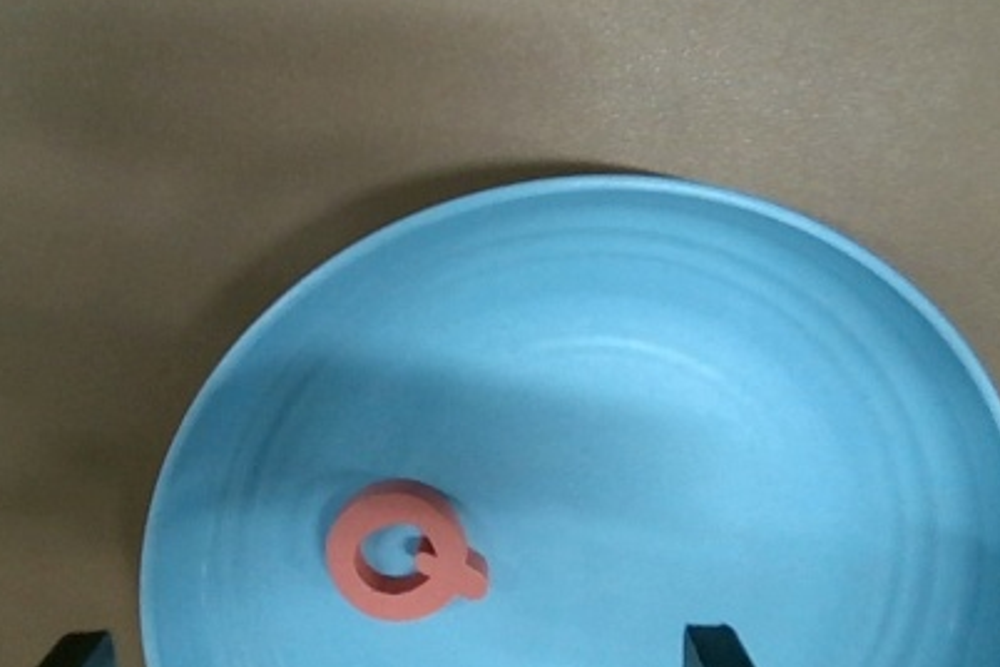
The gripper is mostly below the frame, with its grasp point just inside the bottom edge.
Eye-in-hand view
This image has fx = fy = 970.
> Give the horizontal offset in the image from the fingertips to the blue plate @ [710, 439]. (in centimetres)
6.8 cm to the right, more or less.
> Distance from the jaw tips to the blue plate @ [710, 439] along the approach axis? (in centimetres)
6.2 cm in the pointing direction.
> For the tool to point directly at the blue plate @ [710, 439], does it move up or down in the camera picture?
Up from the camera's view.
